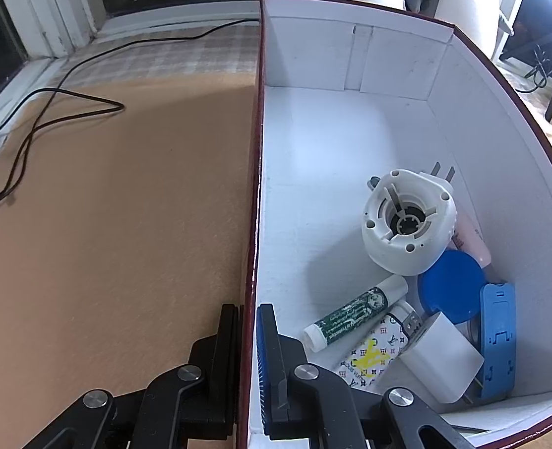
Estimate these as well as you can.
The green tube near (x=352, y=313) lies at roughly 16.4 cm from the camera.
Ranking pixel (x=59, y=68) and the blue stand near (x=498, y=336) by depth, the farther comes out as pixel (x=59, y=68).
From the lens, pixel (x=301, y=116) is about 26.8 cm away.
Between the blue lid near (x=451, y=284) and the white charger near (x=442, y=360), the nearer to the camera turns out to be the white charger.
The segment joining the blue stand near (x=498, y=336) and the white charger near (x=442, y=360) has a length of 5.3 cm.
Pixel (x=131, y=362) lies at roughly 15.7 cm from the camera.
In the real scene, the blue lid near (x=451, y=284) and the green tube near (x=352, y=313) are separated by 7.2 cm, point to point.
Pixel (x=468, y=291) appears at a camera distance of 16.7 cm.
